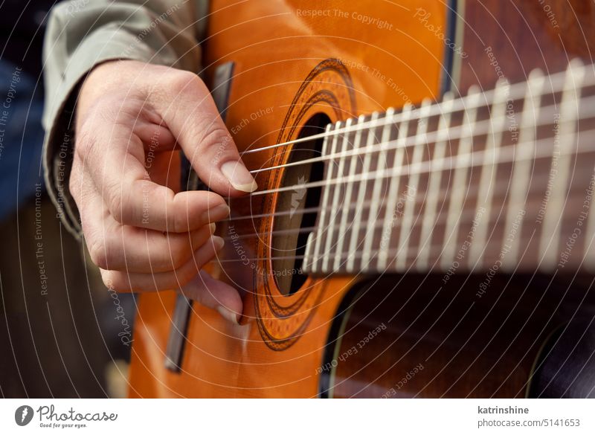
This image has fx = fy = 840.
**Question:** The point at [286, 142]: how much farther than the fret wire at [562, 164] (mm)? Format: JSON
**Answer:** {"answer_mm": 87}

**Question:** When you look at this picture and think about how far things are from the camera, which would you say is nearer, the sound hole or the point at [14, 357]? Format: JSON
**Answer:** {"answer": "sound hole"}

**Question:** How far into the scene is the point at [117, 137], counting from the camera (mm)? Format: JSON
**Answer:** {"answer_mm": 353}

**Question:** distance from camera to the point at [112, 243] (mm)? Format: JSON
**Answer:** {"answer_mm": 355}

